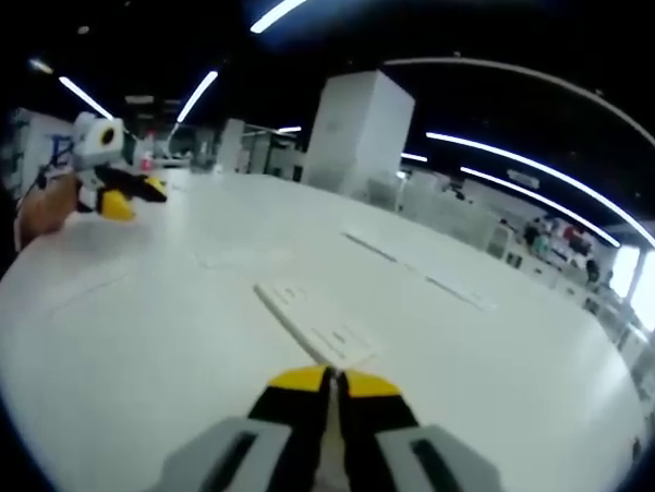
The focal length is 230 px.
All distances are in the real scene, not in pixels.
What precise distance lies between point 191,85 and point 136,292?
5.344m

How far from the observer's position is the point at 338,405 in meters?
0.094

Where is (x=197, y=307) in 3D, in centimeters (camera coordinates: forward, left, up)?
(14.8, 9.7, -4.5)

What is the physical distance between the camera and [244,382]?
10.3 centimetres

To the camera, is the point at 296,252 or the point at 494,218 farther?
the point at 494,218

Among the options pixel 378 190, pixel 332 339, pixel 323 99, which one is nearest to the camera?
pixel 332 339

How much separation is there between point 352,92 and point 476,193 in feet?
10.302

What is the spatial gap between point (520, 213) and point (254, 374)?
16.836ft

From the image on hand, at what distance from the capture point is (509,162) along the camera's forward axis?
3.292 m

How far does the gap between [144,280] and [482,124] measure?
448.1 cm

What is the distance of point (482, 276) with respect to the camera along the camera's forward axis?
0.399 meters

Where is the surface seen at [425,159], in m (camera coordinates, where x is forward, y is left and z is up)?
(4.248, -2.034, 1.821)

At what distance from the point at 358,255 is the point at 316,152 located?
3224mm

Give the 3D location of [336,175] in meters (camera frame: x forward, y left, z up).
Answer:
(2.969, -0.115, 0.949)

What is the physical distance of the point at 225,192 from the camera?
1.871 ft

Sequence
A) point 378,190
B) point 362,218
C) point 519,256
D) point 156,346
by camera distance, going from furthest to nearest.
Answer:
point 378,190
point 519,256
point 362,218
point 156,346

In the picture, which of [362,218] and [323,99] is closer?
[362,218]

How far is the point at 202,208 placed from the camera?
385 mm

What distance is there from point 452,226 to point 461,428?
3.330ft

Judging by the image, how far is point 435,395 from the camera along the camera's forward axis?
0.377 ft

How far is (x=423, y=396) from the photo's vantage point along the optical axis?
0.114m

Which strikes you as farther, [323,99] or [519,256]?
[323,99]

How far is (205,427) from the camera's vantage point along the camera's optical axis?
6.9 centimetres
